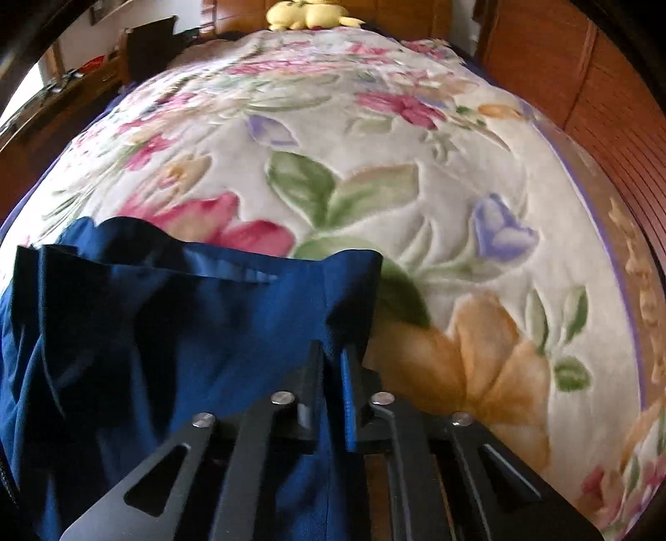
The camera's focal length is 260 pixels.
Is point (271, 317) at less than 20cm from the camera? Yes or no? Yes
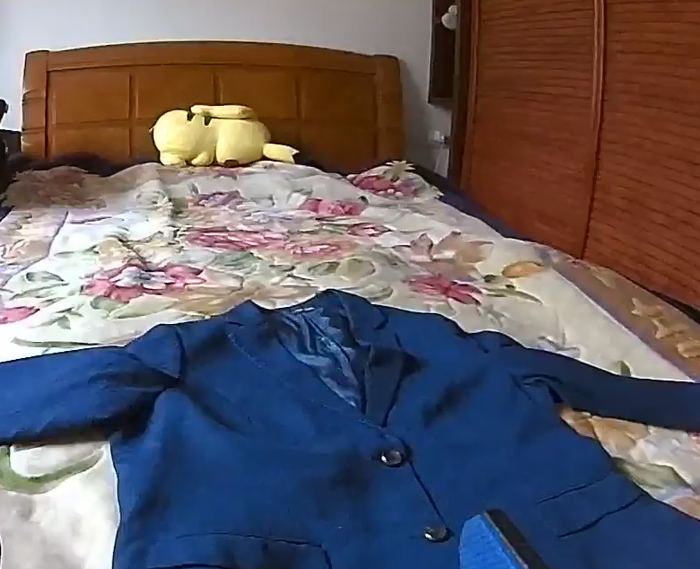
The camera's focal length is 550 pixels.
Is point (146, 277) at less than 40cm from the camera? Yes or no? No
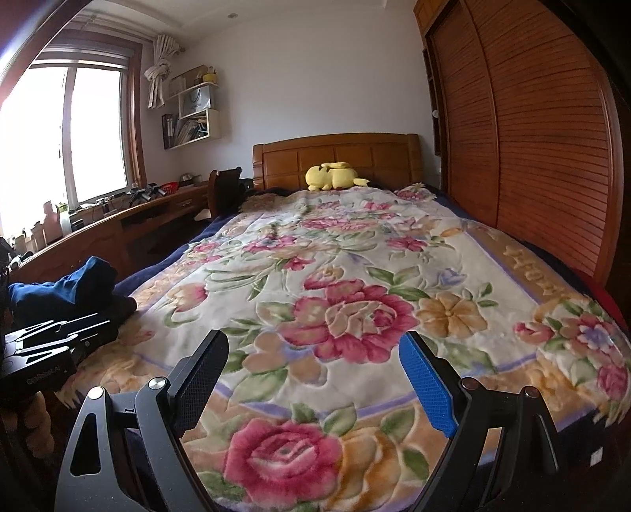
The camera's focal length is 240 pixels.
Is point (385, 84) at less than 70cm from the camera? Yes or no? No
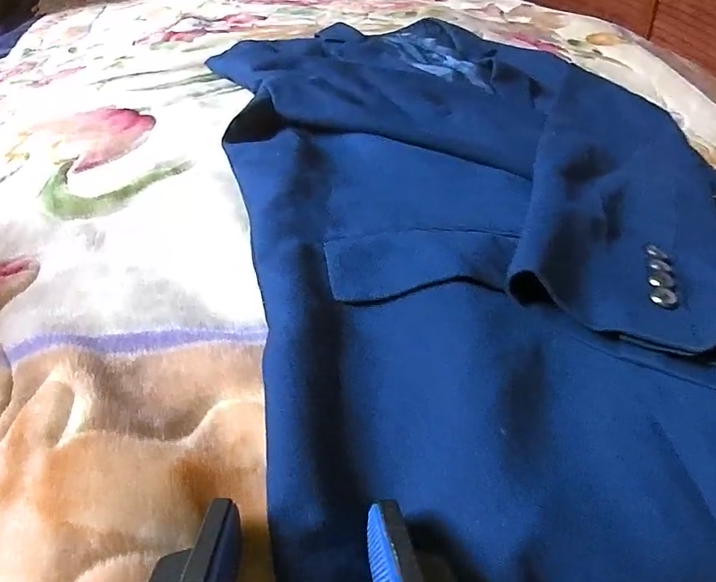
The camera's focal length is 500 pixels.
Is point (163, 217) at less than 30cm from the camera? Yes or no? Yes
